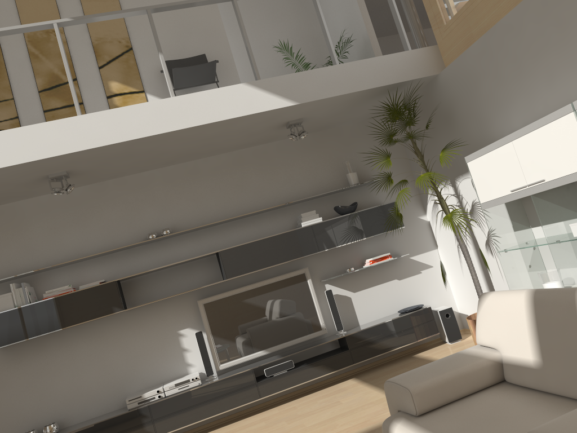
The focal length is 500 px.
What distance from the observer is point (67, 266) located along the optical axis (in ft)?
16.3

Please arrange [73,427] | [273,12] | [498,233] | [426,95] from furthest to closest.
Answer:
[273,12], [426,95], [73,427], [498,233]

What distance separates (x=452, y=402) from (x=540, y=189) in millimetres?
1852

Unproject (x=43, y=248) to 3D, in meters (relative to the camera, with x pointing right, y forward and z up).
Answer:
(-2.43, 4.95, -0.32)

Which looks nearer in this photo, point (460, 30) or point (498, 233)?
point (498, 233)

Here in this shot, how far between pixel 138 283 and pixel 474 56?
12.7 feet

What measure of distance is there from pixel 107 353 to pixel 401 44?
28.6ft

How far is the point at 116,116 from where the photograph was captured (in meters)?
4.22

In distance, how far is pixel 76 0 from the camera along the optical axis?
17.8 feet

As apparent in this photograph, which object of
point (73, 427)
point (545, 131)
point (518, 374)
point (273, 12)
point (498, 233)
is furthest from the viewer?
point (273, 12)

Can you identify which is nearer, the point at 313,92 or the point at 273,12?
the point at 313,92

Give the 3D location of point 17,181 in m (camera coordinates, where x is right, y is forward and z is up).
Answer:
(-2.39, 4.40, 0.31)

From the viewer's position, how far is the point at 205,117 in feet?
14.4

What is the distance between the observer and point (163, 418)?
4649mm

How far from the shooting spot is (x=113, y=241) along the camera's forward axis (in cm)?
510

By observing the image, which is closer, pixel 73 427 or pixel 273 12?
pixel 73 427

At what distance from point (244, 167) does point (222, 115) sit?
1162 mm

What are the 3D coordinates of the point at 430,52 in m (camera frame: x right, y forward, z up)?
(1.43, 5.01, 1.65)

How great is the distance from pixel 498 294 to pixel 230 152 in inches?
141

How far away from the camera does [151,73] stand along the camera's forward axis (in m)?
5.48

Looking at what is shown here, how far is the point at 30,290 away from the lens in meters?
4.73

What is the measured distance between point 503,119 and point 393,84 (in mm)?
1106

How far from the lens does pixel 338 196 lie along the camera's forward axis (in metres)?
5.72
